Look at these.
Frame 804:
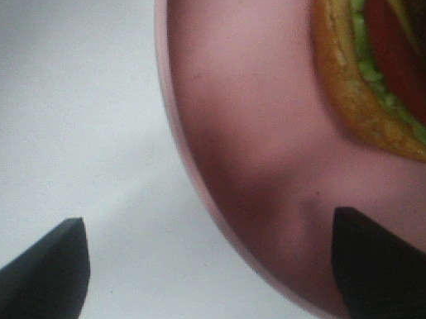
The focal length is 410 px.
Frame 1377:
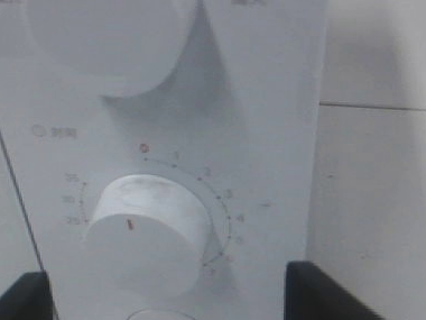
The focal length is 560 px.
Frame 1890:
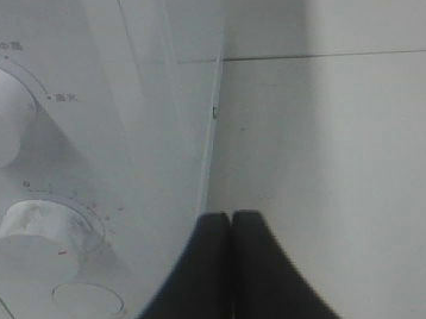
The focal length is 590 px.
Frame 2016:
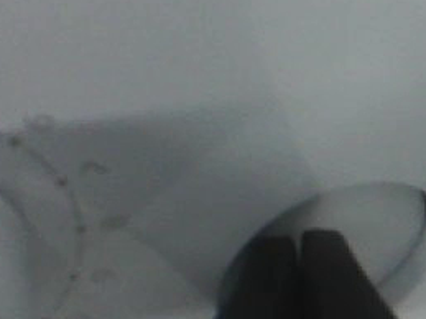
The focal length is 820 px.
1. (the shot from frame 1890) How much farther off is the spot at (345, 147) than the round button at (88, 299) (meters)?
0.11 metres more distance.
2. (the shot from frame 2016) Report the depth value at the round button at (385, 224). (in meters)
About 0.12 metres.
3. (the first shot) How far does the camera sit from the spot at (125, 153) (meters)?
0.21 metres from the camera.
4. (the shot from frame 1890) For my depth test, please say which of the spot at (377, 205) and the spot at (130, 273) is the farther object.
Looks like the spot at (377, 205).
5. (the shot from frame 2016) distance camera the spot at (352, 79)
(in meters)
About 0.10 metres from the camera.
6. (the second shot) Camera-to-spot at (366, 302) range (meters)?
Around 0.29 metres.
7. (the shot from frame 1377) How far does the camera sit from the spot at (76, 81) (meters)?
The depth is 0.13 metres.
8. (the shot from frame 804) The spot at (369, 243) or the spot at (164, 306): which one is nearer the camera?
The spot at (369, 243) sits closer.
